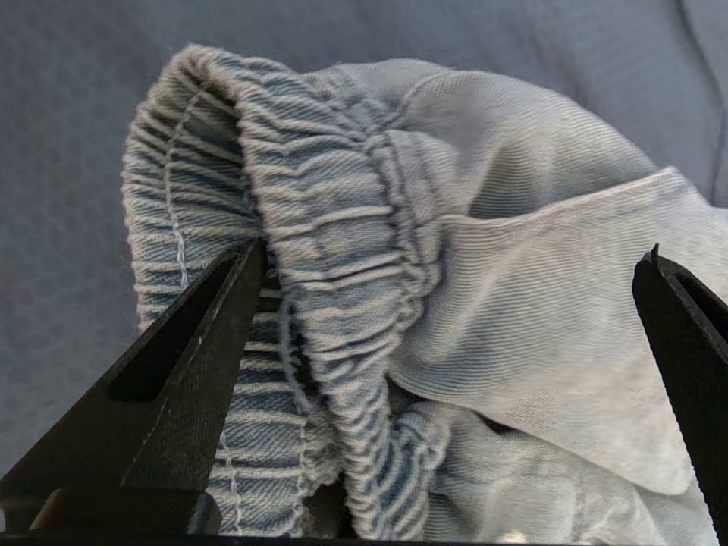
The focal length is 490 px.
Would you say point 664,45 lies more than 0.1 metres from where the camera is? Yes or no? yes
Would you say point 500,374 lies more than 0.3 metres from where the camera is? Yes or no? no
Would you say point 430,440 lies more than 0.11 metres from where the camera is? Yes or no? yes
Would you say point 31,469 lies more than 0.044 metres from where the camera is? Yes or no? yes
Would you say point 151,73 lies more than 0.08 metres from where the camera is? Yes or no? yes
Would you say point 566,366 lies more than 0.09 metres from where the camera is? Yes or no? yes
